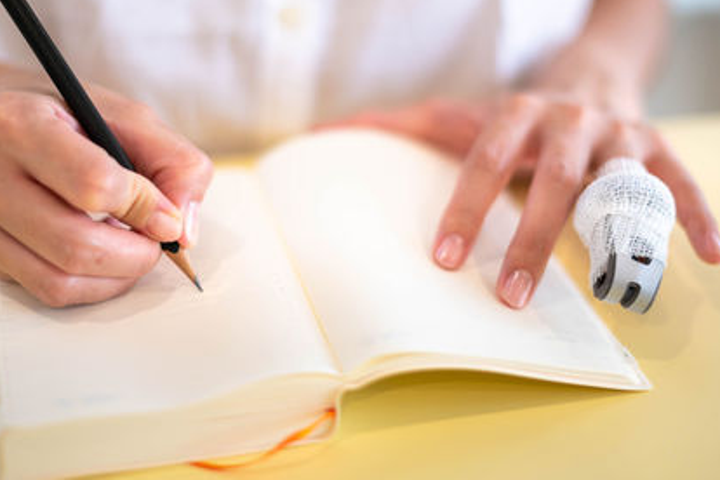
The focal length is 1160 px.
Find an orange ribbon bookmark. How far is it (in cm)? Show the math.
Location: (272, 451)
Edges: (190, 465), (334, 416)
Apparent span = √((334 - 190)² + (465 - 416)²) = 152 px
Real span ≈ 5.3 cm
Distance = focal length · real span / apparent span = 1160 · 5.3 / 152 = 40.4 cm
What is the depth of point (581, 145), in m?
0.504
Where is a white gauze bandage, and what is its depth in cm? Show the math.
Location: (625, 232)
Edges: (623, 159), (630, 308)
Apparent span = √((630 - 623)² + (308 - 159)²) = 149 px
Real span ≈ 5.7 cm
Distance = focal length · real span / apparent span = 1160 · 5.7 / 149 = 44.4 cm
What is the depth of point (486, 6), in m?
0.635
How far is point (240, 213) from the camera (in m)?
0.495
